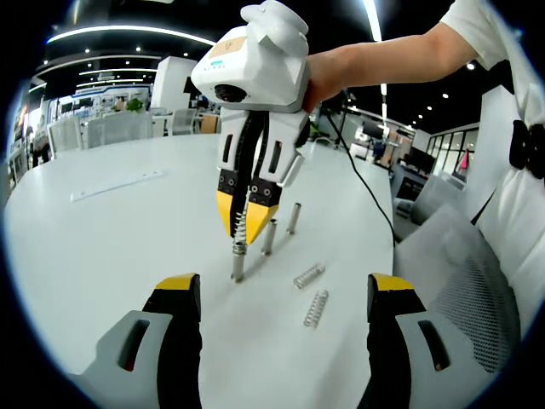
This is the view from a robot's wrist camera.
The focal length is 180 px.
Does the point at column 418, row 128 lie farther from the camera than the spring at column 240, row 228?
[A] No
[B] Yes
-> [B]
